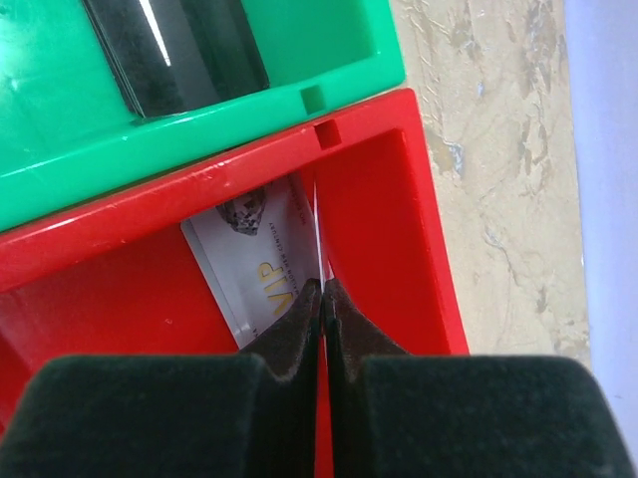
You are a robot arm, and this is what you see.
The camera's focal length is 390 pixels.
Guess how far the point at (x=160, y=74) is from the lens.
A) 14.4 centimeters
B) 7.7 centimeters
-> A
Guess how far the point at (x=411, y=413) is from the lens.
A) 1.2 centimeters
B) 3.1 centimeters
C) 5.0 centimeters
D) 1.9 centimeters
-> B
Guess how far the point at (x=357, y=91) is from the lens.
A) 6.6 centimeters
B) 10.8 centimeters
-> B
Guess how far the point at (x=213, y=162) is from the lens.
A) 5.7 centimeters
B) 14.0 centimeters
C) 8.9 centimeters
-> C
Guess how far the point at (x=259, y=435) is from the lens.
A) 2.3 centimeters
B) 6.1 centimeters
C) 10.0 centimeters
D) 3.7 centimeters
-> D
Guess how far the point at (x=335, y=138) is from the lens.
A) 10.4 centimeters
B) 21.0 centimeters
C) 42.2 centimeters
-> A
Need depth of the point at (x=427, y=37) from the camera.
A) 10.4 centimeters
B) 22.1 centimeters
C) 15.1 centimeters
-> B
